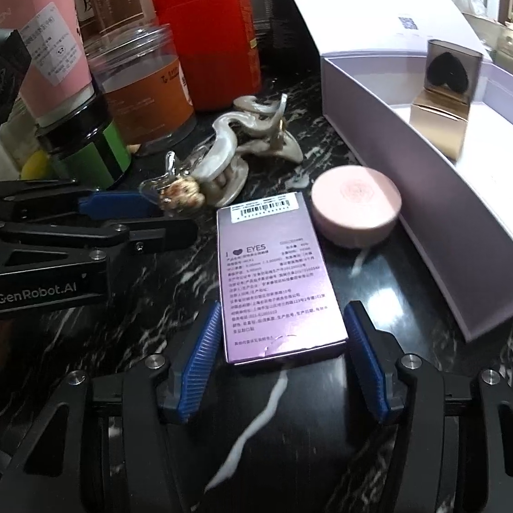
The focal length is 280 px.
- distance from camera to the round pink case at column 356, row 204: 0.14 m
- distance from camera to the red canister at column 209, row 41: 0.22 m
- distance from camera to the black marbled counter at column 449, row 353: 0.11 m
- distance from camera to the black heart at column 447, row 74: 0.16 m
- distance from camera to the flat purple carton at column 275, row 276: 0.13 m
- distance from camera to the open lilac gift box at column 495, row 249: 0.08 m
